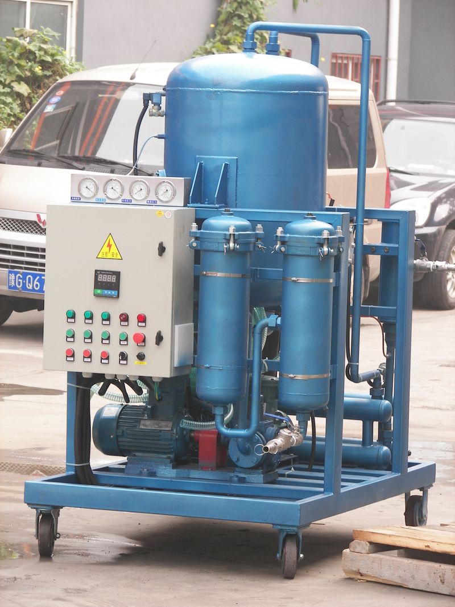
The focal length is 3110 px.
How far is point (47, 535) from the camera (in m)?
11.338
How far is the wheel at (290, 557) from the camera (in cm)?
1100.5
